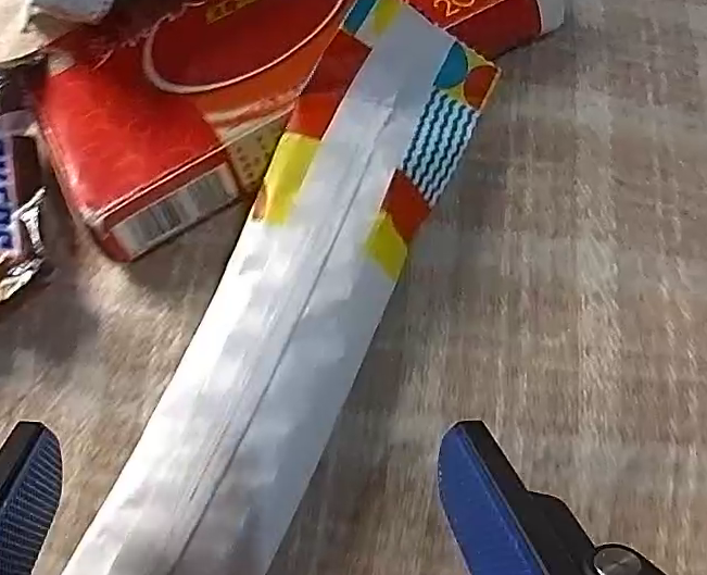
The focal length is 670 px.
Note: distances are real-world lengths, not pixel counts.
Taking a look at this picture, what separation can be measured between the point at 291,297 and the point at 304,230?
1.5 centimetres

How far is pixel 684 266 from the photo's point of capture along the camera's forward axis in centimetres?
15.4

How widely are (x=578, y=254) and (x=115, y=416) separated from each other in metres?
0.118

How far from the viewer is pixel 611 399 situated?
141mm

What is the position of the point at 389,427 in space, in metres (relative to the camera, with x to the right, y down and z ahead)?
(0.008, 0.031, 0.144)

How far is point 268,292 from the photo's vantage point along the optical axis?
137 mm

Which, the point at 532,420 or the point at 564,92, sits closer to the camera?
the point at 532,420

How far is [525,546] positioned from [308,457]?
5.9 cm

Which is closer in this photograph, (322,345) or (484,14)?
(322,345)

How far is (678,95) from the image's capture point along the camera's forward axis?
17.7cm

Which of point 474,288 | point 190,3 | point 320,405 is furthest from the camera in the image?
point 190,3

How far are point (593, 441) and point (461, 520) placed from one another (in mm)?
47

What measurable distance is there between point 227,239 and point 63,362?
0.052 meters

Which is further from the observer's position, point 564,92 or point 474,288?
point 564,92

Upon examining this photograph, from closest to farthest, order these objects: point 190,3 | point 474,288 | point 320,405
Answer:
point 320,405
point 474,288
point 190,3

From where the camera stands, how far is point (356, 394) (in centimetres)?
14.8

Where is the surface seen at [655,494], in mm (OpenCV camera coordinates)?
(67, 45, 132)

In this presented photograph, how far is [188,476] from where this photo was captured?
125 millimetres

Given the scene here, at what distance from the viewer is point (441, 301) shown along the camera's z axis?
0.155 m

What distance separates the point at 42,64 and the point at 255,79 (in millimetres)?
68

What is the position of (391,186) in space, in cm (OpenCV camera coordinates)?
(0.9, -2.2, 14.8)

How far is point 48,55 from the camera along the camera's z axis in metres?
0.176

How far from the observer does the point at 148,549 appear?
0.120m
